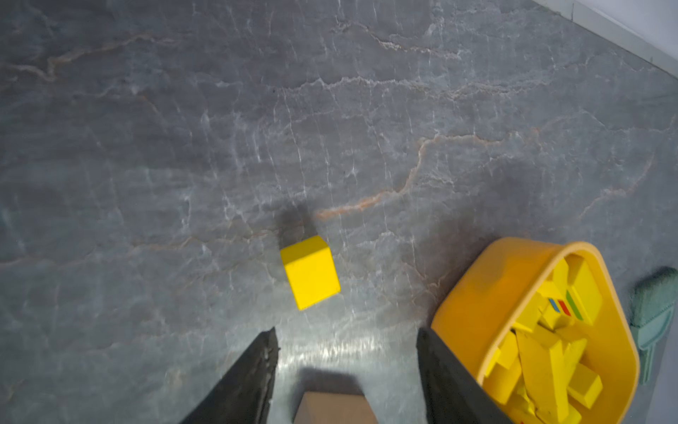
[request] How far forward of the tool tip is the yellow block located at column 307, row 257, along the tool axis? Reply in plain English.
[reply] The yellow block located at column 307, row 257 lies ahead of the gripper tips, along the gripper axis, by 2.1 inches.
[request] In this picture, the yellow block located at column 307, row 257 is left of the gripper or right? Reply in plain English.
[reply] The yellow block located at column 307, row 257 lies to the gripper's left.
